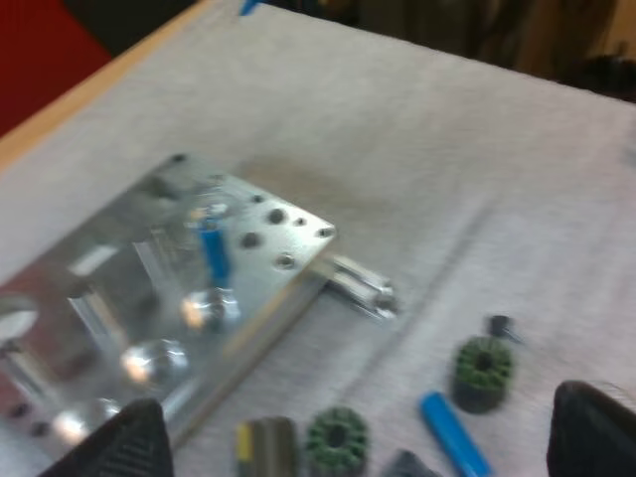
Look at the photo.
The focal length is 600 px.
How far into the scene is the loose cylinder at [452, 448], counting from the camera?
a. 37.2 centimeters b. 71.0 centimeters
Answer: a.
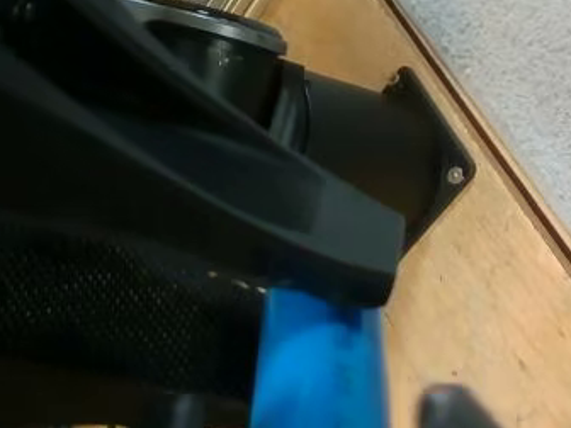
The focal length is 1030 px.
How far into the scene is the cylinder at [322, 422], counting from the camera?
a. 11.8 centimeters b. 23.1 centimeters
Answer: a.
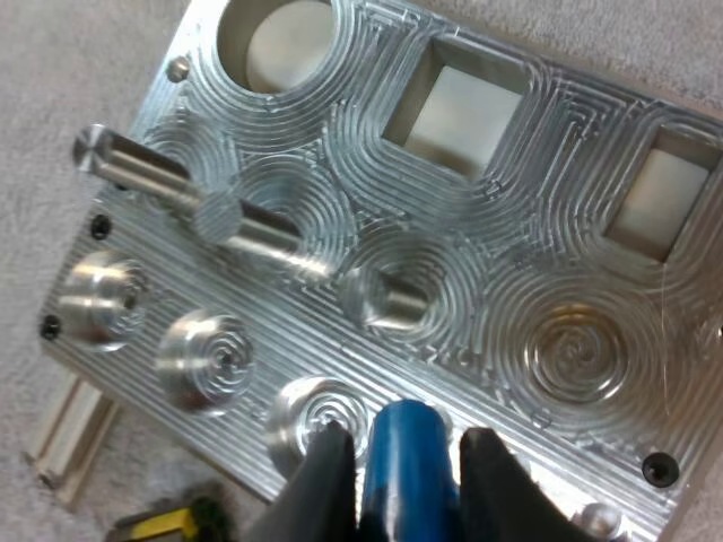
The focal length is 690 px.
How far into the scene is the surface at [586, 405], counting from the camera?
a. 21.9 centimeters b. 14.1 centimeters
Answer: a.
